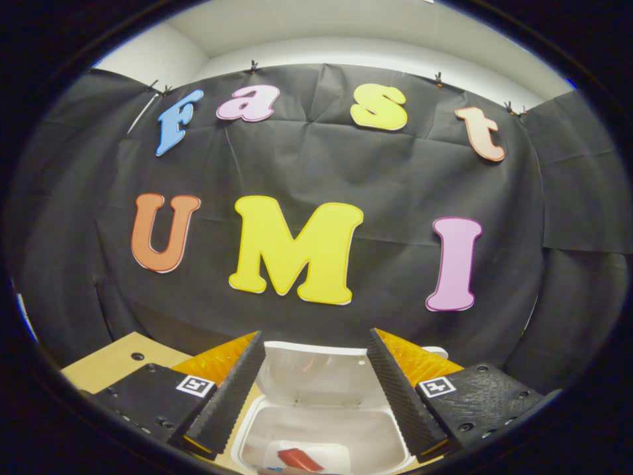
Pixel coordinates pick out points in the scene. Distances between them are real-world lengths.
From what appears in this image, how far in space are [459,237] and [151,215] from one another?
989mm

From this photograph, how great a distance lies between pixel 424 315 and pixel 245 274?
528 millimetres

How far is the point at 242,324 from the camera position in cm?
55.2

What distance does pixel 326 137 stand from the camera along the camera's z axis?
56.7 cm

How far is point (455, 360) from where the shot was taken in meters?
0.499

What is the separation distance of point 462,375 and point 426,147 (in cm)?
68.0

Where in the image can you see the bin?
(322, 429)

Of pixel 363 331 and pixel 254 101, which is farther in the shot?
pixel 254 101

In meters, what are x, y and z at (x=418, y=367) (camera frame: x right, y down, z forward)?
(0.055, 0.079, 0.083)

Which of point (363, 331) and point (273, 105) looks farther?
point (273, 105)

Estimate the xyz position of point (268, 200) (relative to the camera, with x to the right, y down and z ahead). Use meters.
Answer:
(-0.131, -0.114, 0.559)

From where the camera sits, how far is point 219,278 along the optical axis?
1.859 ft

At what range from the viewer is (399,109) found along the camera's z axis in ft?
1.783

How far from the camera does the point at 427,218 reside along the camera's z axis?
52.5 centimetres

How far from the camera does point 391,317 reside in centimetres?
51.8

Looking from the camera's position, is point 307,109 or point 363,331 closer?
point 363,331

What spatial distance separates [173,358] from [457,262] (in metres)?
1.022

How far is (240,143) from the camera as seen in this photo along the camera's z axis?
58.0 centimetres
